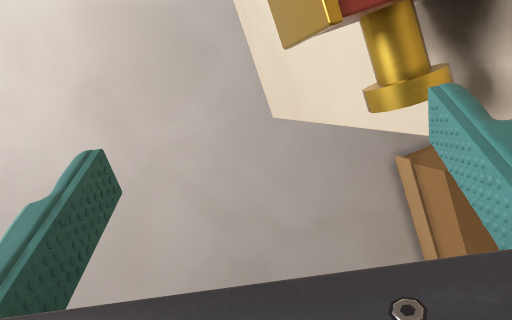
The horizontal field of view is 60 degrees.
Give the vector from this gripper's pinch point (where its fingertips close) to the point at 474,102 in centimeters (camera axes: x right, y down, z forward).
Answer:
(5.9, -1.1, -2.8)

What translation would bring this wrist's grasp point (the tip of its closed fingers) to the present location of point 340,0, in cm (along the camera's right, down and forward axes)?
(3.8, -7.0, 5.6)

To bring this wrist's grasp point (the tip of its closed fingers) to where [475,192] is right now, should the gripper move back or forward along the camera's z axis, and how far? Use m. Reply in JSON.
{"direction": "back", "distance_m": 0.040}

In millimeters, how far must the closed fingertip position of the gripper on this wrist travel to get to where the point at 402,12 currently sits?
144

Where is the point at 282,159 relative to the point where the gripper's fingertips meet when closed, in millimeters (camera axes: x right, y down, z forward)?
(90, 4, 1380)

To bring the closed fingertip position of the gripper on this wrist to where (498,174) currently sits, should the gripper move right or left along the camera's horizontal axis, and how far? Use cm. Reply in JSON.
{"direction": "right", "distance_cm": 5.1}

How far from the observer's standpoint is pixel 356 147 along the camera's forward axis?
1.58 metres

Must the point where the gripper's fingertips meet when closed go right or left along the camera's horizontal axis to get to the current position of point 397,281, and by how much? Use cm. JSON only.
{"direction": "right", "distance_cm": 1.7}

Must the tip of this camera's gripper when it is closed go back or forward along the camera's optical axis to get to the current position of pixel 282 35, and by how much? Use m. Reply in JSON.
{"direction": "forward", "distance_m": 0.135}

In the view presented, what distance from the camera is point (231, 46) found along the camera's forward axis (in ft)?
4.77

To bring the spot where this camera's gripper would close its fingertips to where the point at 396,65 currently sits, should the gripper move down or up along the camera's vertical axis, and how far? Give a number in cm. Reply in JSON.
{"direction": "up", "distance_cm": 4.9}

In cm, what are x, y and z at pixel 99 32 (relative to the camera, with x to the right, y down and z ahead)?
(-49.1, -40.0, 137.8)

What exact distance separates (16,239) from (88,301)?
1.51 metres

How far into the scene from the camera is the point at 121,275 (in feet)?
4.86

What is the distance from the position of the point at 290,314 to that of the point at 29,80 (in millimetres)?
1502

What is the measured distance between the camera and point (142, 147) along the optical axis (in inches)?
56.82

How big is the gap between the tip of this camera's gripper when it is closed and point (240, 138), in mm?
1347

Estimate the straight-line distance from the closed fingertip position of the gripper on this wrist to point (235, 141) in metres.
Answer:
1.35

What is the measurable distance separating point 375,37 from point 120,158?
128.9cm

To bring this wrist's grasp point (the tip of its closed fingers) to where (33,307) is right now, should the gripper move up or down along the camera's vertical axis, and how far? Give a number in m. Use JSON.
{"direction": "down", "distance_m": 0.041}
